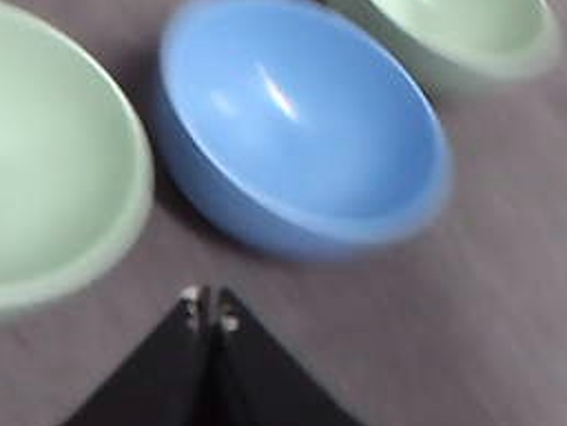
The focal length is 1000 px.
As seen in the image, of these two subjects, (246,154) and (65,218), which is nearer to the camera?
(65,218)

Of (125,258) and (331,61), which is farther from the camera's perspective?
(331,61)

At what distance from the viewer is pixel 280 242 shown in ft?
1.363

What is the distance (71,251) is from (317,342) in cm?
12.6

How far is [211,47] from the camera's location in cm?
46.2

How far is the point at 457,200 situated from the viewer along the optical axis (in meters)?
0.534

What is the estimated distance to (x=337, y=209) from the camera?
1.521ft

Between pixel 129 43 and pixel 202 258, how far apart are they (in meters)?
0.125

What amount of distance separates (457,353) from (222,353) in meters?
0.368

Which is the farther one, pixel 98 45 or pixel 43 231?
pixel 98 45

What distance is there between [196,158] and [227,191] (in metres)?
0.018

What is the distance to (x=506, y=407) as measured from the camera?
1.514 ft

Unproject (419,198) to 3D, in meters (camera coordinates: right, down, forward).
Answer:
(0.057, -0.006, 0.426)

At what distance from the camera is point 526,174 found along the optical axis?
57.4 centimetres

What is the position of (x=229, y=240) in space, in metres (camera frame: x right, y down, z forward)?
(-0.024, 0.012, 0.444)

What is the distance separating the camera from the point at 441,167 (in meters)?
0.443

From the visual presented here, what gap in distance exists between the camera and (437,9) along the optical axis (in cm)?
62.0

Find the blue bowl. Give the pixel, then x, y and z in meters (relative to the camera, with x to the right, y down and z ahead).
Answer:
(300, 120), at (0.008, -0.045, 0.496)
